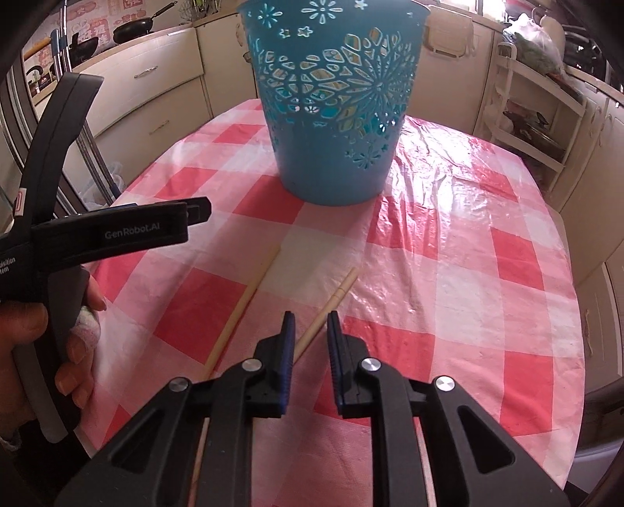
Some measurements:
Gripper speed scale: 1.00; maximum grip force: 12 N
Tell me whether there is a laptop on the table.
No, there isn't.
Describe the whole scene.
A black gripper points at a round table with a red and white checked cover, where two thin wooden sticks lie in front of a blue container with cut-out snowflake patterns. A hand holds a black device handle on the left. Pale cabinets, a white shelf rack and some pans are visible in the background.
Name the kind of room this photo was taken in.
It looks like a kitchen.
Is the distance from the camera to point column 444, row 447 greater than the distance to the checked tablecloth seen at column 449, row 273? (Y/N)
N
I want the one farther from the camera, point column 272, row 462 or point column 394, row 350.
point column 394, row 350
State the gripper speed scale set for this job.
1.00
